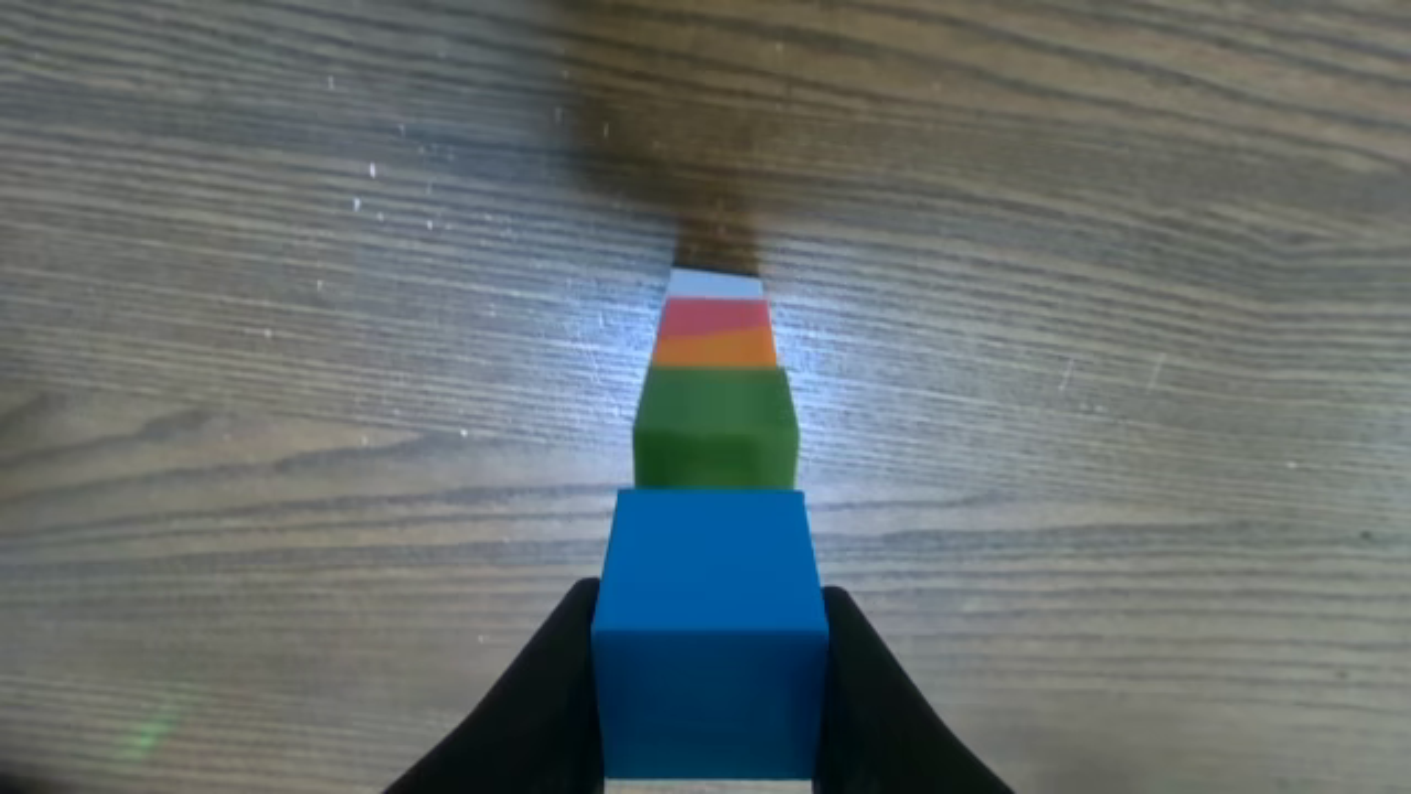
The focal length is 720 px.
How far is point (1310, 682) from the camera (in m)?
0.261
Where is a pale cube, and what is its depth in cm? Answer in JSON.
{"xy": [717, 285], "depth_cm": 19.3}
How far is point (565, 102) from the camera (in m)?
0.190
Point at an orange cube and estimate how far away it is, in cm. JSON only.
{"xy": [717, 349], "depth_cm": 15.1}
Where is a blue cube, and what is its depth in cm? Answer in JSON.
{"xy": [711, 596], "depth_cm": 8.0}
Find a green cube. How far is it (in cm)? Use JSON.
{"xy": [715, 424], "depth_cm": 12.0}
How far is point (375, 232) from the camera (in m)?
0.205
